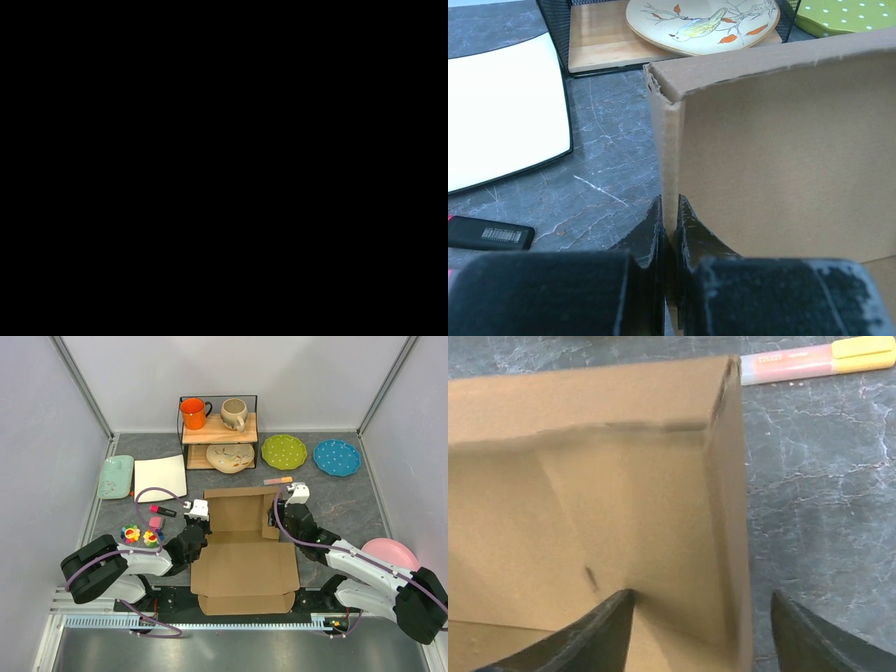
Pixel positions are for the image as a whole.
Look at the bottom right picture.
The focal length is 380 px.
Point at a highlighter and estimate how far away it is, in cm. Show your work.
Location: (819, 360)
Endpoints: (816, 346), (821, 376)
Size in the image = sqrt((821 - 816)^2 + (376 - 346)^2) = 30 px
Real size ≈ 2.2 cm
Depth = focal length * real size / size in the image = 380 * 2.2 / 30 = 27.9 cm
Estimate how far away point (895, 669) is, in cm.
7.3
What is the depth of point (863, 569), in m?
0.244
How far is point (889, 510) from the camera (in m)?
0.250
